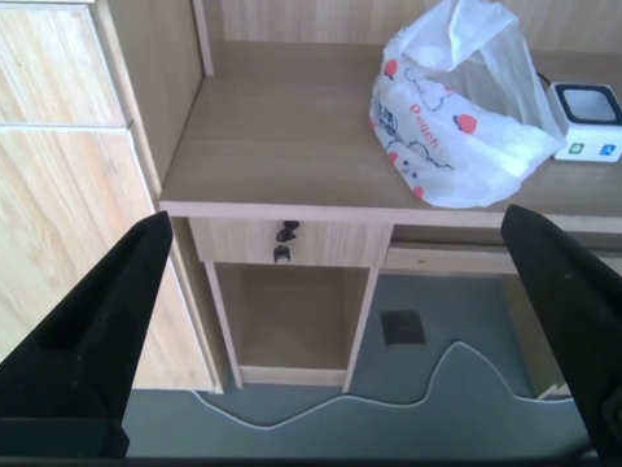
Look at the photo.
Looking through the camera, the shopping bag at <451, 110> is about 0.504 m away.
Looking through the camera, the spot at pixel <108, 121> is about 0.437 m away.
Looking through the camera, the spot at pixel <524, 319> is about 1.066 m away.
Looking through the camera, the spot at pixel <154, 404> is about 0.967 m away.
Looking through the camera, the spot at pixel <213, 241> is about 0.587 m away.
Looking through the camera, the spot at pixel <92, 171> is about 0.483 m away.
